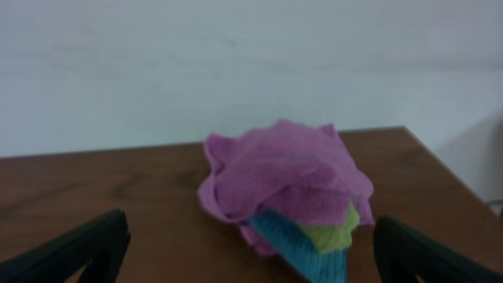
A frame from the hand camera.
The gap between the jaw tips and the cloth near (331, 238) is about 22 centimetres.
